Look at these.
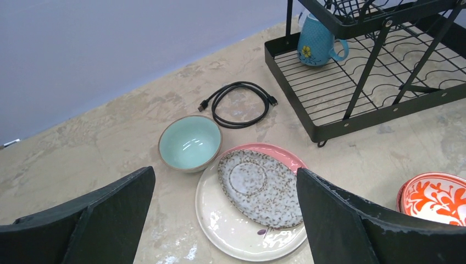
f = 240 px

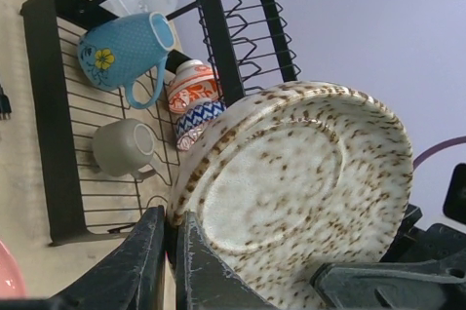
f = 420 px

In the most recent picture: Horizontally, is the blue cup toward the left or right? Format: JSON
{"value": "left"}
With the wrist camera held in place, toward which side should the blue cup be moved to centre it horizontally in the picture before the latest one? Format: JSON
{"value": "left"}
